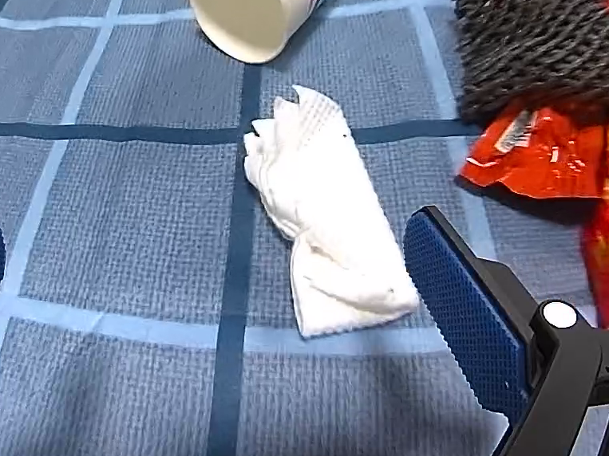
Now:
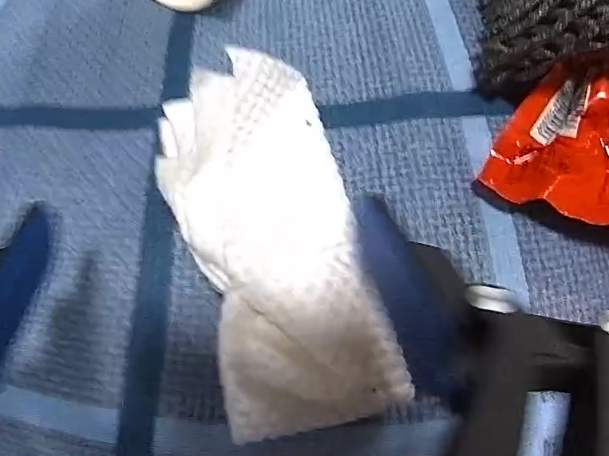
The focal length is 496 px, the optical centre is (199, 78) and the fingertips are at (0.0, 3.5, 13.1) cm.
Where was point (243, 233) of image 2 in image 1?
[305, 200]
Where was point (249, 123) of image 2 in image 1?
[308, 134]
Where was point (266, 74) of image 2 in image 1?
[318, 104]
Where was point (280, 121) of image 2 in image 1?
[327, 134]
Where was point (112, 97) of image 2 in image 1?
[202, 122]
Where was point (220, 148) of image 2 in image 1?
[291, 148]
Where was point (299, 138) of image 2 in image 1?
[339, 145]
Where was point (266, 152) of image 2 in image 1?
[319, 152]
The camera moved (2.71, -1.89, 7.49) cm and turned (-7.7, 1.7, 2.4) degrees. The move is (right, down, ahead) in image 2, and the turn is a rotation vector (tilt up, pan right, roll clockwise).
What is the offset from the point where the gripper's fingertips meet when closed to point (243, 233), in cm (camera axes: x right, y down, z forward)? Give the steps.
Same point in image 1: (305, 200)
Lens distortion: small
Without the rotation = (305, 200) rotated by (7.7, -1.7, -2.4) degrees = (291, 127)
Shift in y = 127 − 233 = -106 px
Pixels from centre = 127 − 78 = 49 px
Depth = (focal length × move down − pixels from centre × move ahead) ÷ shift = (496 × (-1.89) − 49 × 7.49) ÷ (-106) = (-937.44 − 367.01) ÷ (-106) = -1304.45 ÷ (-106) = 12.3 cm
Right of the camera ≈ 1.1 cm
Down from the camera ≈ 4.0 cm
From the fingertips = (right, down, depth) − fingertips = (1.1, 4.0, 12.3) − (0.0, 3.5, 13.1) = (1.1, 0.5, -0.8) cm
Is that point where the fingertips would close? yes
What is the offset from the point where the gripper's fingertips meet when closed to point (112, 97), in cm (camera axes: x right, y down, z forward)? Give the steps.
Same point in image 1: (202, 122)
Lens distortion: small
Without the rotation = (202, 122) rotated by (7.7, -1.7, -2.4) degrees = (188, 55)
Shift in x = 188 − 112 = 76 px
Pixels from centre = 188 − 199 = -11 px
Depth = (focal length × move right − pixels from centre × move ahead) ÷ shift = (496 × 2.71 − (-11) × 7.49) ÷ 76 = (1344.16 − (-82.39)) ÷ 76 = 1426.55 ÷ 76 = 18.8 cm
Right of the camera = (x − centre x) × depth ÷ focal length = (112 − 199) × 18.8 ÷ 496 = -3.3 cm
Down from the camera = (y − centre y) × depth ÷ focal length = (97 − 78) × 18.8 ÷ 496 = 0.7 cm
From the fingertips = (right, down, depth) − fingertips = (-3.3, 0.7, 18.8) − (0.0, 3.5, 13.1) = (-3.3, -2.8, 5.7) cm
Is that point where the fingertips would close? no
